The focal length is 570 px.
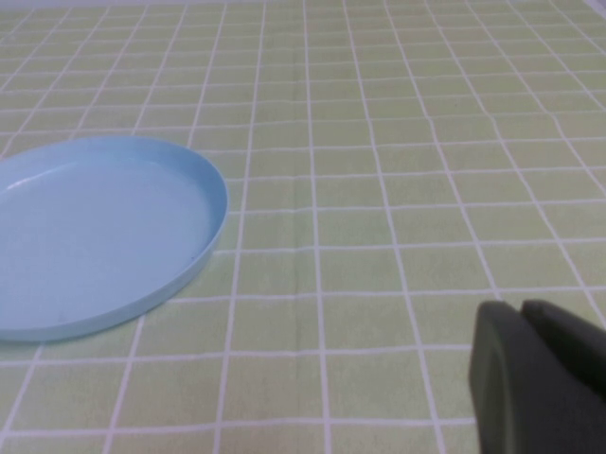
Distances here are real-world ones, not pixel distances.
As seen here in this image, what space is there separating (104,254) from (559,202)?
28.8cm

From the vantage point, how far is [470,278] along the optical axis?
0.321 metres

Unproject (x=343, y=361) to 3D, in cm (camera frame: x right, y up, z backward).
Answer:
(2.3, -6.3, -27.7)

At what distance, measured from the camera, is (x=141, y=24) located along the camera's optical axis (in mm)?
626

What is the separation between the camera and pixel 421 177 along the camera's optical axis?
1.307 ft

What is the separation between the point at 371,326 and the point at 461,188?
142mm

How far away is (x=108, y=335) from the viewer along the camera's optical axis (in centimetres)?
29.0

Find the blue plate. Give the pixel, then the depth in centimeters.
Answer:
(96, 232), 35.3 centimeters

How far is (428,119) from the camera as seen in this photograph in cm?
46.1

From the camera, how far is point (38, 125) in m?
0.456

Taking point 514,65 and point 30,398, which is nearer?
point 30,398

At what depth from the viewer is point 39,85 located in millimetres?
510

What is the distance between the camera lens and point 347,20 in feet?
2.078

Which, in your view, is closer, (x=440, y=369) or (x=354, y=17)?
(x=440, y=369)

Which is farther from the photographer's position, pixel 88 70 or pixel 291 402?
pixel 88 70

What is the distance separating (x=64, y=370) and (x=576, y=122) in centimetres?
40.8

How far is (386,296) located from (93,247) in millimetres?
175

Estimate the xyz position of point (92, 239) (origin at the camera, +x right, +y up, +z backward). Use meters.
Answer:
(-0.123, -0.004, -0.347)
